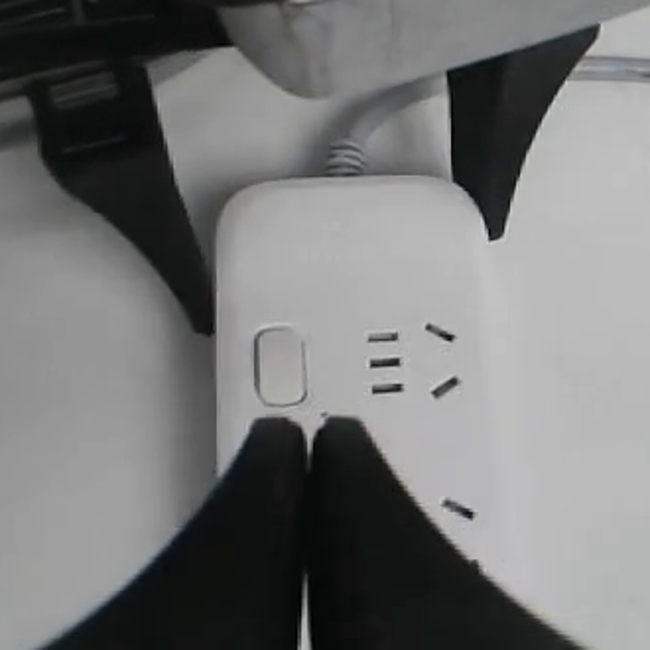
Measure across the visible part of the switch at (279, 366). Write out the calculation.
Real size ≈ 1.2 cm
Opposite edges: (255, 366), (304, 366)
Size in pixels = 304 - 255 = 49 px
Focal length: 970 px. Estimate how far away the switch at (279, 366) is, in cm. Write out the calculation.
Distance from the camera = focal length · real size / size in pixels = 970 · 1.2 / 49 = 23.8 cm
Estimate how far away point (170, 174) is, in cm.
20.8
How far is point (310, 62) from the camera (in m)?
0.128
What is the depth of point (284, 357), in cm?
22.8
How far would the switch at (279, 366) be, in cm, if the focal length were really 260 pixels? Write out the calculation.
Distance from the camera = focal length · real size / size in pixels = 260 · 1.2 / 49 = 6.4 cm
